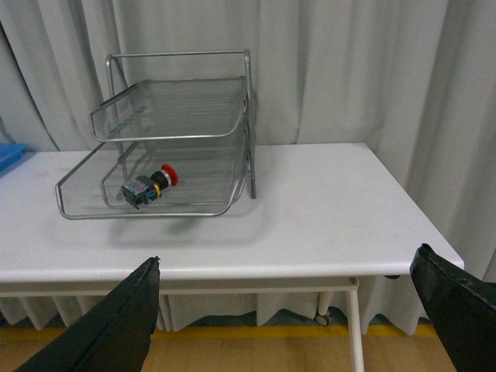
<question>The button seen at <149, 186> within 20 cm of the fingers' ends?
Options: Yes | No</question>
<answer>No</answer>
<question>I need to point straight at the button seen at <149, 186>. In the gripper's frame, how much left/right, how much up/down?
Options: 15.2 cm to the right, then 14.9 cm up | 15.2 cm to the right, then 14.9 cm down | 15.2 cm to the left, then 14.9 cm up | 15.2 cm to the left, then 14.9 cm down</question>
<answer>15.2 cm to the left, then 14.9 cm down</answer>
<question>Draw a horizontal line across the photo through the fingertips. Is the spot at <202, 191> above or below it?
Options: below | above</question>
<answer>above</answer>
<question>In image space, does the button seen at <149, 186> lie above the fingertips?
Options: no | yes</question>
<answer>yes</answer>
